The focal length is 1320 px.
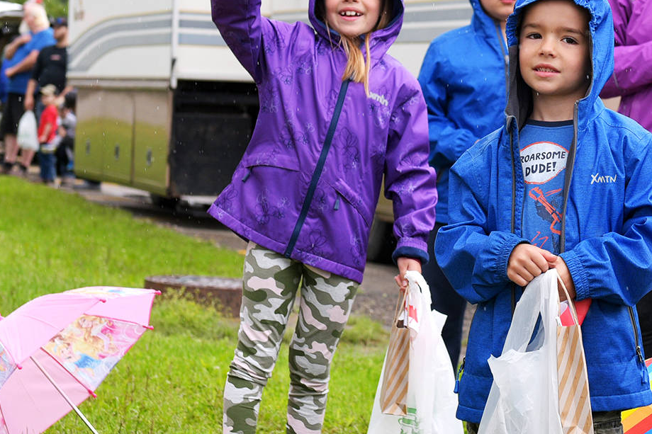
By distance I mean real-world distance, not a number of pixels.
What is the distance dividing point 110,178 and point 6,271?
5.76m

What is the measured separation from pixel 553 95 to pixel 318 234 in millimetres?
1046

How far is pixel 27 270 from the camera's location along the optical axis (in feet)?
26.5

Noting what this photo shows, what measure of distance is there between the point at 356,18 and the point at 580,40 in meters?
1.08

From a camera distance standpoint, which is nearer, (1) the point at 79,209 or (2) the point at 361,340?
(2) the point at 361,340

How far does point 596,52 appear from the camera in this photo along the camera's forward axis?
288 centimetres

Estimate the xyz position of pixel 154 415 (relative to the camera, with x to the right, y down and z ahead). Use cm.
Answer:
(-61, 71, 485)

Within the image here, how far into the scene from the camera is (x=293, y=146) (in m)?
3.85

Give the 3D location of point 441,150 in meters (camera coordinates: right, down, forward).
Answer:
(0.39, -0.22, 4.42)

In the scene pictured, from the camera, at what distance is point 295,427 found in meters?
4.02

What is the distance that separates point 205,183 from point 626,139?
9312 millimetres

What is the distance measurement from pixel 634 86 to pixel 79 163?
11448 millimetres

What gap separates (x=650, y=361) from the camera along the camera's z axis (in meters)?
3.71

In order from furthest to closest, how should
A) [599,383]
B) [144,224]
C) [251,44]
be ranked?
[144,224] > [251,44] > [599,383]

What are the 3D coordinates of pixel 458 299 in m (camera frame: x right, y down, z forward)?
(0.46, 0.29, 4.61)

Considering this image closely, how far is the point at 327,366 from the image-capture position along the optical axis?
4028mm

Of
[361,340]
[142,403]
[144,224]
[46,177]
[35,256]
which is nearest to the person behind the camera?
[142,403]

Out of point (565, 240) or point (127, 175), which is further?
point (127, 175)

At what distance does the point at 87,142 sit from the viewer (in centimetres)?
1459

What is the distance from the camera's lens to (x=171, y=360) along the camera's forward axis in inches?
228

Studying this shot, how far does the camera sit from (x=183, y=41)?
1172 centimetres

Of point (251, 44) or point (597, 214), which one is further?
point (251, 44)

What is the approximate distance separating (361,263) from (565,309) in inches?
49.3
